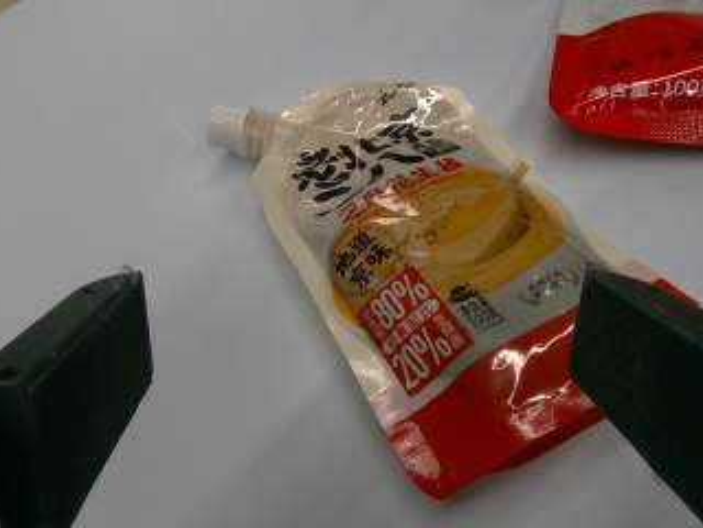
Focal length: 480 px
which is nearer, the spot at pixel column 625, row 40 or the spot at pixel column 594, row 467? spot at pixel column 594, row 467
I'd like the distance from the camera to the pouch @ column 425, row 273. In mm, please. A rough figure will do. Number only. 139
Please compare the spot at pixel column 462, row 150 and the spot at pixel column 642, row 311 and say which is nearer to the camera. spot at pixel column 642, row 311
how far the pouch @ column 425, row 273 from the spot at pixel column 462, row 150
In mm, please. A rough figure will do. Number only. 60
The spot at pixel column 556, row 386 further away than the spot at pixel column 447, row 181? No.
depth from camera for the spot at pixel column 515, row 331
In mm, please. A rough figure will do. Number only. 123
